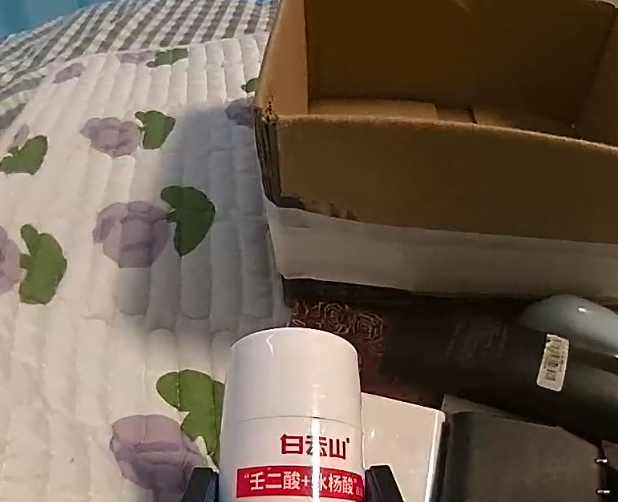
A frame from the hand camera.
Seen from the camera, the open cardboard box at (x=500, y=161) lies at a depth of 0.150 m.
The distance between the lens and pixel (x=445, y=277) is 0.194 m.
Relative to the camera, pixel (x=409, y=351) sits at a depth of 0.180 m.
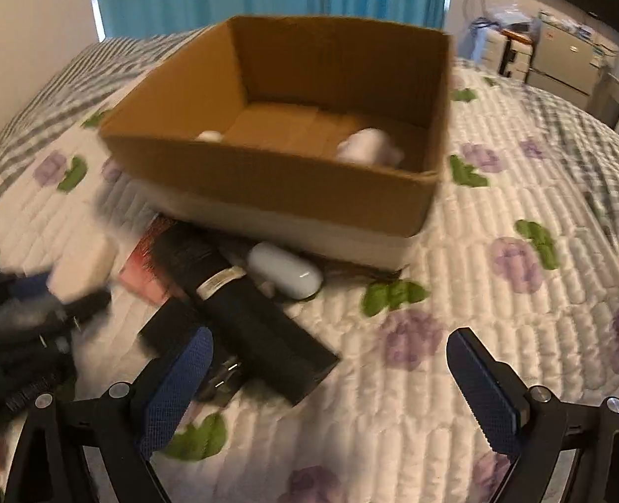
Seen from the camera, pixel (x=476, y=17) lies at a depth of 1.224 m.
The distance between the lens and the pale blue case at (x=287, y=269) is 0.181 m.
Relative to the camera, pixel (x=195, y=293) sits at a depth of 0.168 m.
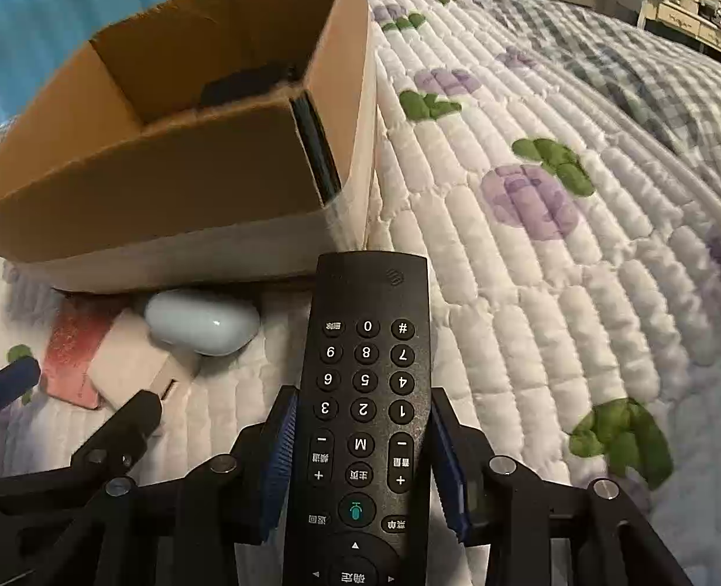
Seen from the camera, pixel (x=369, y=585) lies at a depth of 0.074 m.
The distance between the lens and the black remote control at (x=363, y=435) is 0.099 m.
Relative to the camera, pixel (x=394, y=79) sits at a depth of 0.222 m.
